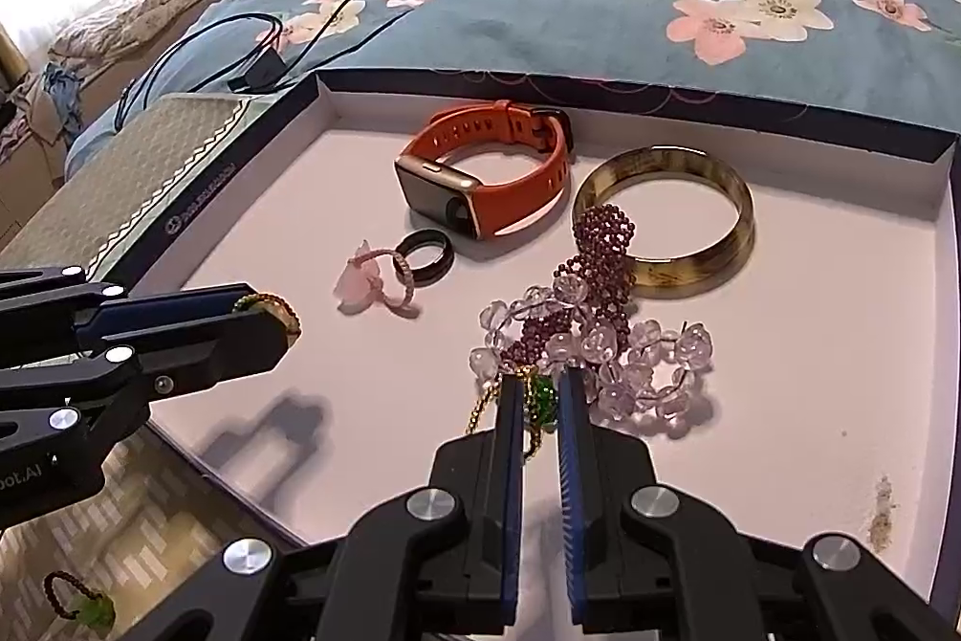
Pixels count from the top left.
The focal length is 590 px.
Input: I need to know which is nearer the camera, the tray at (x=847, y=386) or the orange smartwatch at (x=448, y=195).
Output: The tray
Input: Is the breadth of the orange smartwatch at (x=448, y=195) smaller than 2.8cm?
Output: Nope
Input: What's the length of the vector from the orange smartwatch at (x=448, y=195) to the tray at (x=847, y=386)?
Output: Around 14.4cm
